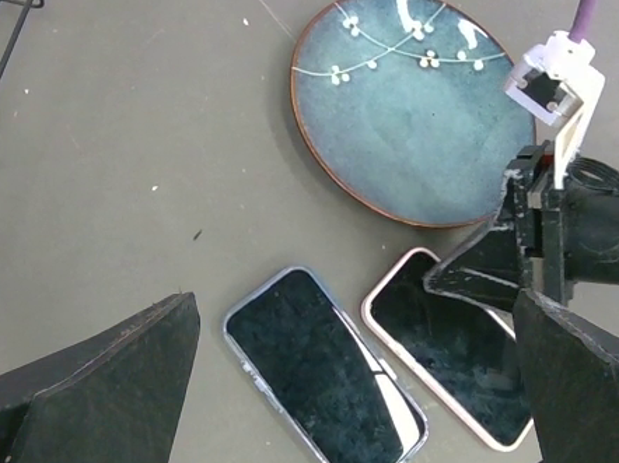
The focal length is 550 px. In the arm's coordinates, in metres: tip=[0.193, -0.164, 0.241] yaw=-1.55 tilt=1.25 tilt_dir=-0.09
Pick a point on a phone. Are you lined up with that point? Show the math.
Phone: pixel (304, 353)
Going straight down, the gripper lands at: (245, 383)
Offset right in the image ≈ 0.035 m
Offset up in the image ≈ 0.020 m
Image right, in the arm's axes = (cos(yaw), sin(yaw)) = (cos(-1.55), sin(-1.55)) = (0.021, -1.000)
Image up, in the arm's axes = (-sin(yaw), cos(yaw)) = (1.000, 0.021)
Move = offset right · image right + offset up · image up = 0.035 · (0.021, -1.000) + 0.020 · (1.000, 0.021) = (0.021, -0.035) m
New position = tip + move = (0.193, -0.164) + (0.021, -0.035) = (0.214, -0.199) m
Length of the move = √(0.021² + (-0.035)²) = 0.041 m
Lined up (within 0.02 m)? 0.041 ≥ 0.02, so no
